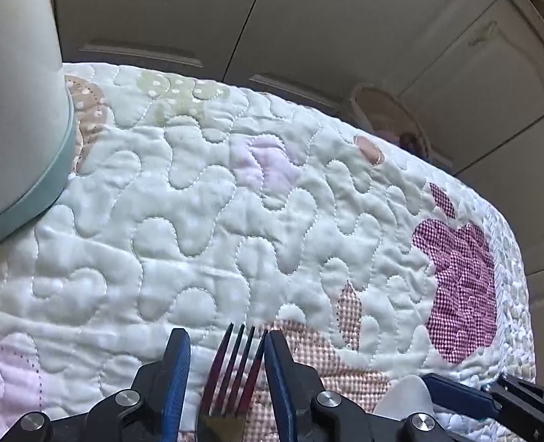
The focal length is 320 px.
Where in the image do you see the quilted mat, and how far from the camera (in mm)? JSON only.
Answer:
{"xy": [177, 236], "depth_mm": 140}

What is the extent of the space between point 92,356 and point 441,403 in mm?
198

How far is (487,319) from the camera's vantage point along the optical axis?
0.221 metres

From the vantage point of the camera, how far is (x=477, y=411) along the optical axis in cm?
13.7

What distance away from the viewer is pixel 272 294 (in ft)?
0.485

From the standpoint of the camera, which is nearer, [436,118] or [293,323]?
[293,323]

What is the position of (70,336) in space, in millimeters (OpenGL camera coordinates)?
(-82, -46, -104)

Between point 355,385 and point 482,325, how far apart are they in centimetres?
14.9

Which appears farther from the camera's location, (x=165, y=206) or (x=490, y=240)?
(x=490, y=240)

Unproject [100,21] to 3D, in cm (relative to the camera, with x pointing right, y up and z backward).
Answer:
(-38.1, 50.4, -57.4)

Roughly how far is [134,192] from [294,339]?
0.104 m

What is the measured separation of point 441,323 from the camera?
19.2 centimetres

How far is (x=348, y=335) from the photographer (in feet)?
0.518

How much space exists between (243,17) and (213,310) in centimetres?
70.3

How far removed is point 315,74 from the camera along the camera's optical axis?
0.776 m

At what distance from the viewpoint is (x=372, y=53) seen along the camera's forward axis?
2.273ft

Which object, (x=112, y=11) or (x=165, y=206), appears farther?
(x=112, y=11)

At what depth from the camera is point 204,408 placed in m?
0.114
